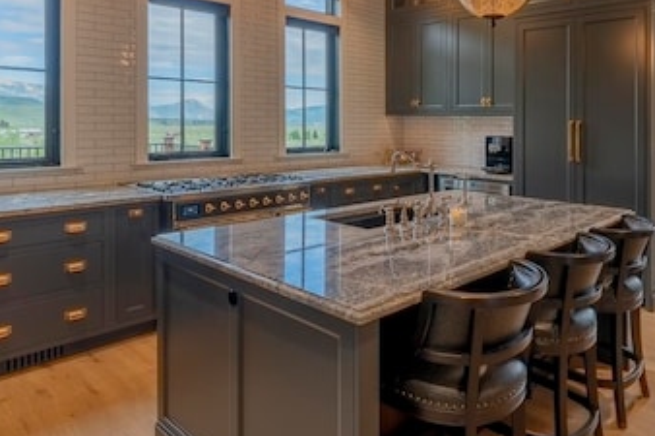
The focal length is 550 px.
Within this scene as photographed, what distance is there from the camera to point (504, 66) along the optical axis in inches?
191

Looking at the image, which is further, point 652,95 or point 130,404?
point 652,95

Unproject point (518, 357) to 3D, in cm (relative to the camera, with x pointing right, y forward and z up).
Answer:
(66, 188, -47)

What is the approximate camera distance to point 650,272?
12.8 ft

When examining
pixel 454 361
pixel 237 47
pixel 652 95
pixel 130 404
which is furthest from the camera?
pixel 237 47

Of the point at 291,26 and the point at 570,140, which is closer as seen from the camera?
the point at 570,140

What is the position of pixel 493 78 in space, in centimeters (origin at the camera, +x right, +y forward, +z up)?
(157, 498, 132)

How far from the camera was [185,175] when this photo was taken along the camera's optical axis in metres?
4.53

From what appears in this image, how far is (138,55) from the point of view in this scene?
415 cm

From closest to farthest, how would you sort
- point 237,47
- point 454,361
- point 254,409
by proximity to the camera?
point 454,361, point 254,409, point 237,47

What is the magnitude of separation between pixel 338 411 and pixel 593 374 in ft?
4.27

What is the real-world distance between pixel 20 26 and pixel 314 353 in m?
3.31

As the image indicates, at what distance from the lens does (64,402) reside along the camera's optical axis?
10.1 feet

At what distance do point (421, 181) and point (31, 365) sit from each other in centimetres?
364

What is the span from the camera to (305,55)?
528cm

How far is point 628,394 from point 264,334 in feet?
6.86

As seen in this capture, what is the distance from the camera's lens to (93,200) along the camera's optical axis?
352cm

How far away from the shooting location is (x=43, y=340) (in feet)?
11.3

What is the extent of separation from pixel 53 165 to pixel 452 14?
12.3 feet

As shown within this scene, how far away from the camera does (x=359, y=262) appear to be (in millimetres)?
1924

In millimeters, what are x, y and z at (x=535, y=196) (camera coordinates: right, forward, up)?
(1741, 4446, 184)

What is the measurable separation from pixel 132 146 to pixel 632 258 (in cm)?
343

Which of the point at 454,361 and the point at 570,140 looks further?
the point at 570,140
